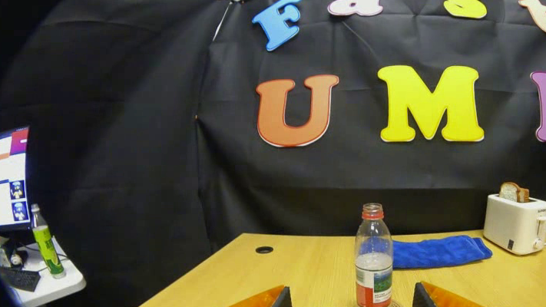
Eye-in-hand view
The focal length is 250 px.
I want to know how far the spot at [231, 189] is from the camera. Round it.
84 centimeters
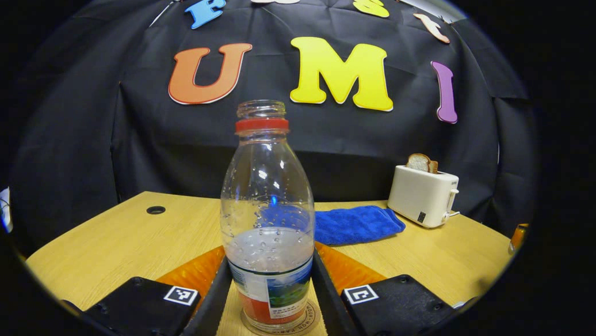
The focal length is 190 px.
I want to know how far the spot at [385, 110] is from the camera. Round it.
49 centimeters
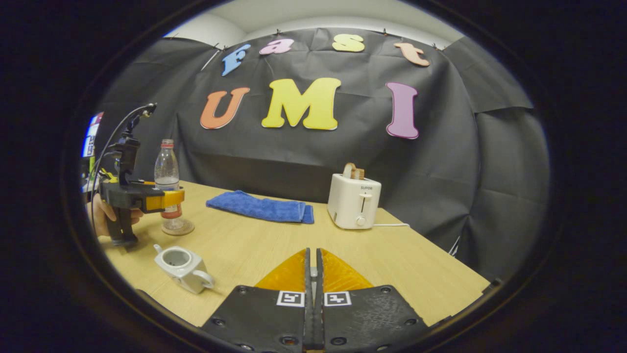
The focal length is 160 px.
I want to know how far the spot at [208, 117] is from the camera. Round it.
70 centimeters
